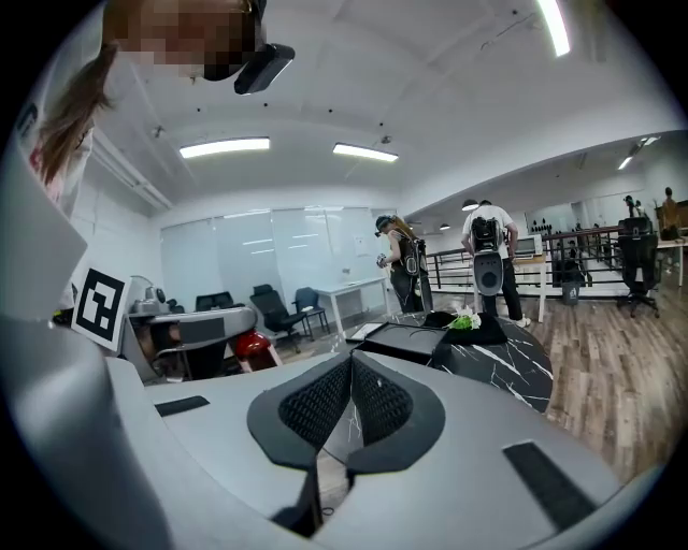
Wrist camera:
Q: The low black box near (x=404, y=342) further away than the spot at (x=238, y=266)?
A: no
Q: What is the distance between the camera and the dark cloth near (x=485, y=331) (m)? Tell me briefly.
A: About 0.47 m from the camera.
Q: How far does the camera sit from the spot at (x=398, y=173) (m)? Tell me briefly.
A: 4.15 m.
